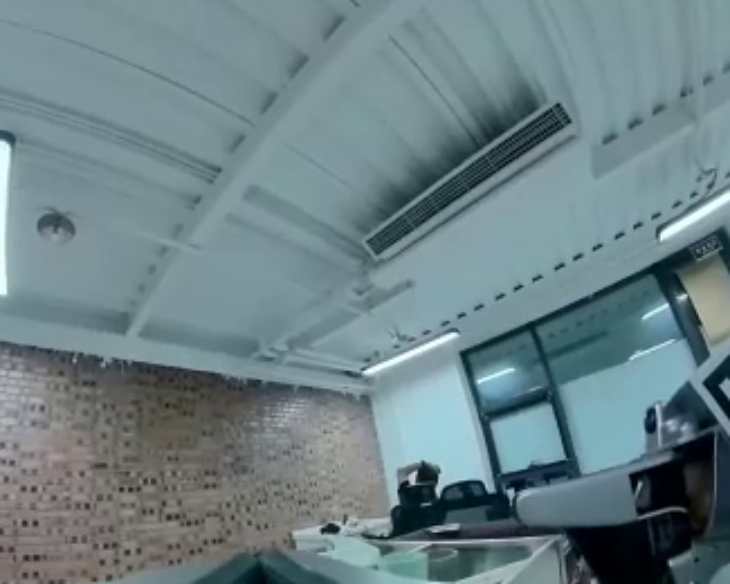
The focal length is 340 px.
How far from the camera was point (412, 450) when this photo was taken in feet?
18.173

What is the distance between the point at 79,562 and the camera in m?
1.595

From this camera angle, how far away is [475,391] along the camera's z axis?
18.032 feet

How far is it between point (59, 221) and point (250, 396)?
10.586ft

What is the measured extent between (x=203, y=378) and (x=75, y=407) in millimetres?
1599

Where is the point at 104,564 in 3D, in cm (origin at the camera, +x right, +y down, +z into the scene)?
(-221.3, 237.5, 175.0)

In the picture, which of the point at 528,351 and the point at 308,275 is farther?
the point at 528,351

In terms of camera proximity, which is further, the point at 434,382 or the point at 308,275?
the point at 434,382

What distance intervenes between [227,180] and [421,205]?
1413 mm

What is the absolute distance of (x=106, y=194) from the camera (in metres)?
2.118

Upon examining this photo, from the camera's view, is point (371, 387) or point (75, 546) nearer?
point (75, 546)

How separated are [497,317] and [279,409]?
3623 mm

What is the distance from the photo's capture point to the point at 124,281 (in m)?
2.892

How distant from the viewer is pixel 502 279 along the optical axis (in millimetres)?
4748

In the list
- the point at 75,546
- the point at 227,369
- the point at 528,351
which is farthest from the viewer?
the point at 528,351

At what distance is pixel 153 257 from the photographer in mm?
2789

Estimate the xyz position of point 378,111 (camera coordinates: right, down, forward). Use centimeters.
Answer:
(13.0, -121.8, 231.4)

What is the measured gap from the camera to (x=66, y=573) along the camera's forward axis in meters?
1.449

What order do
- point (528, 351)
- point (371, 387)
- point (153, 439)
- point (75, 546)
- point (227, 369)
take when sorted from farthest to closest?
point (371, 387)
point (528, 351)
point (227, 369)
point (153, 439)
point (75, 546)

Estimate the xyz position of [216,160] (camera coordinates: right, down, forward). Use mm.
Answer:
(-993, -981, 2272)

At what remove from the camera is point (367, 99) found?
2224 mm

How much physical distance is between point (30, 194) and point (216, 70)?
1.661 meters

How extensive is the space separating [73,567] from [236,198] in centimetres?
342.0
